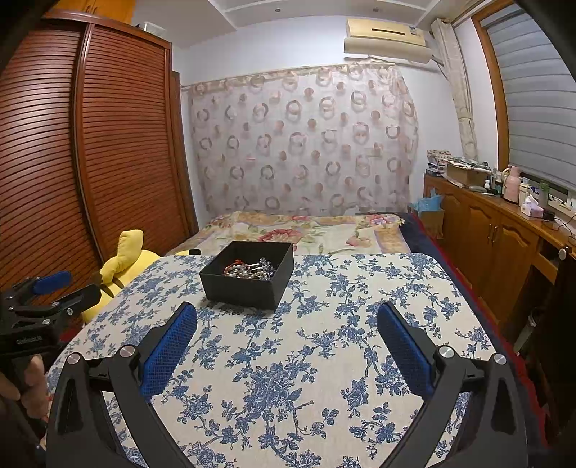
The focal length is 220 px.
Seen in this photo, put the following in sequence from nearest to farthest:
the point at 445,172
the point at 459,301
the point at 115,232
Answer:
the point at 459,301 → the point at 115,232 → the point at 445,172

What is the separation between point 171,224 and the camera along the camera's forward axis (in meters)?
1.263

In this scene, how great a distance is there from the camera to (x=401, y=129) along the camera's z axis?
1725 mm

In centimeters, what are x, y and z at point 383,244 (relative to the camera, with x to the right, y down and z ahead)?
(50.2, 1.0, 108.0)

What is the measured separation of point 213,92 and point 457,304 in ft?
8.270

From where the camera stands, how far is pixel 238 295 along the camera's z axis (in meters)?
0.336

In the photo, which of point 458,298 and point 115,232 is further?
point 115,232

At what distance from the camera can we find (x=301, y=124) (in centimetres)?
190.5

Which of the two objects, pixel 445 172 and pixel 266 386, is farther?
pixel 445 172

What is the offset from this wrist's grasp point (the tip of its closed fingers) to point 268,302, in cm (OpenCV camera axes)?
(-2.9, 5.3, 19.7)

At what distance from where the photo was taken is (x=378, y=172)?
1.959 metres

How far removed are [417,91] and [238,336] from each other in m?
2.485

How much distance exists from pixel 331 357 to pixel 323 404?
0.216 ft

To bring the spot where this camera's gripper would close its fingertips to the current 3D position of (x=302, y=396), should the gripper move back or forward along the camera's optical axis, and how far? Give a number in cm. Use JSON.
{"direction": "forward", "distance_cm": 6.6}

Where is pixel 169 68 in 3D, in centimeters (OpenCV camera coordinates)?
(-78.0, -116.0, 97.6)

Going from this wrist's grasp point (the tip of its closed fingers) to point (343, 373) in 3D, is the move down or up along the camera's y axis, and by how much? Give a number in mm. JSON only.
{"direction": "down", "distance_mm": 112}

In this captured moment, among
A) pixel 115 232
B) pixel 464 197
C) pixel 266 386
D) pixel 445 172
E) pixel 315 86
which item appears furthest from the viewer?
pixel 315 86

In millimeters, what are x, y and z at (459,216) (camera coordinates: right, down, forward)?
(1323, -203, 1313)

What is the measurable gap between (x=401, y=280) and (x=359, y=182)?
1.878 meters

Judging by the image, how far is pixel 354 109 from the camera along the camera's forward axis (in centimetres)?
175.6

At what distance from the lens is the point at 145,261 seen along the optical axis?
0.685 meters

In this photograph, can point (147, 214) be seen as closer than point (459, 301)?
No

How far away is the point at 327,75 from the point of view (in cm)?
165.4

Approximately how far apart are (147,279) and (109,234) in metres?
0.593

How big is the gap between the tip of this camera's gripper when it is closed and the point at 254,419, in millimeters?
153

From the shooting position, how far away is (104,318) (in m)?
0.311

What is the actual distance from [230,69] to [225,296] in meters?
2.404
